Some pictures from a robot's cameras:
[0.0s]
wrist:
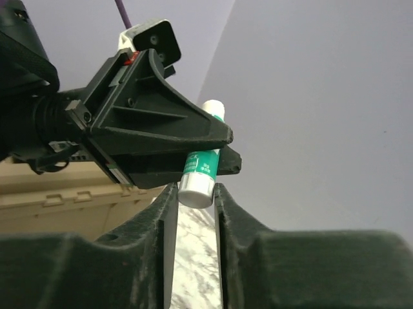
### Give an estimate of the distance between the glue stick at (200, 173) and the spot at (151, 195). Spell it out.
forty-six centimetres

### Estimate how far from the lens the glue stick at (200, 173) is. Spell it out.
fourteen centimetres

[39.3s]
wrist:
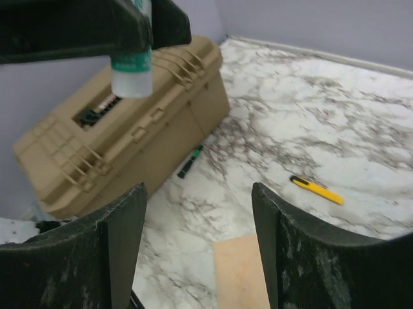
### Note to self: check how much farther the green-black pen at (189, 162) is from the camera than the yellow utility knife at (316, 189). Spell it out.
fourteen centimetres

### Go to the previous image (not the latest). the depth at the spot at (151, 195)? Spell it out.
fifty-seven centimetres

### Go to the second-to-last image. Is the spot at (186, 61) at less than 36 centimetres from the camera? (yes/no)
no

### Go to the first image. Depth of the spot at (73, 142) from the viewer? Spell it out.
twenty centimetres

